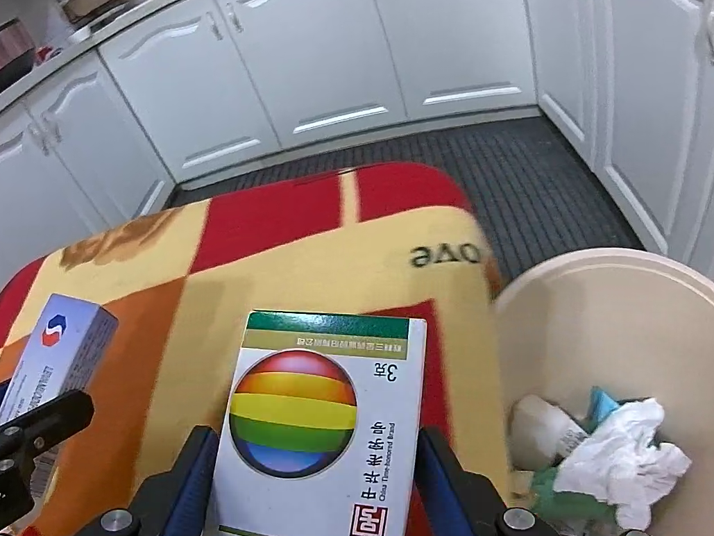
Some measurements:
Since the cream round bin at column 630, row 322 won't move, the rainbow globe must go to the right in the image to meet it.
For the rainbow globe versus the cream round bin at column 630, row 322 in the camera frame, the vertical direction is down.
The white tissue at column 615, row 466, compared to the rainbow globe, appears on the right side in the image.
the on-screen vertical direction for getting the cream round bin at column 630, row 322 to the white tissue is down
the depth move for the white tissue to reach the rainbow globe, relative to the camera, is closer
